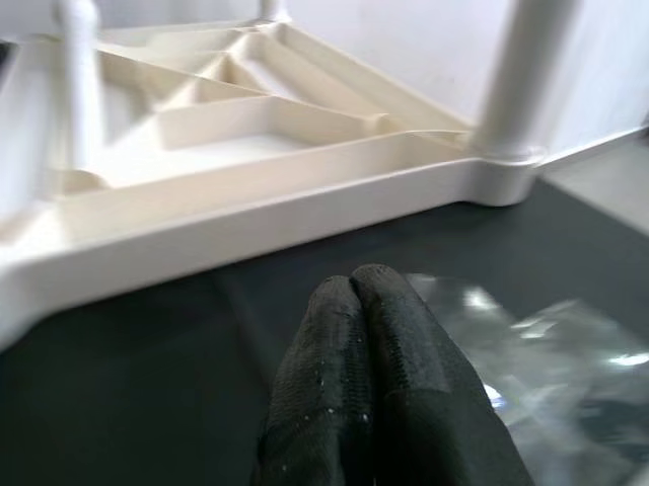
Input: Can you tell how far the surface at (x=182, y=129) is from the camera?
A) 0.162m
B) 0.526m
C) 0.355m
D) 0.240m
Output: C) 0.355m
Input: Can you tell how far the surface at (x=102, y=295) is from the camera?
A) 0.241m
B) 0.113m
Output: A) 0.241m
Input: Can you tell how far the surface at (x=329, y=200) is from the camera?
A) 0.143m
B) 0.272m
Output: B) 0.272m
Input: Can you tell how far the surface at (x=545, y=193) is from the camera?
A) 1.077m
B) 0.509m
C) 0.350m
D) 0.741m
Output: C) 0.350m
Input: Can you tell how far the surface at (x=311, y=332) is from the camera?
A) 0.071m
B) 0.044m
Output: A) 0.071m
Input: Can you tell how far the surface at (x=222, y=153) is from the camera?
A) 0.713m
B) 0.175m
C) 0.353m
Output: C) 0.353m
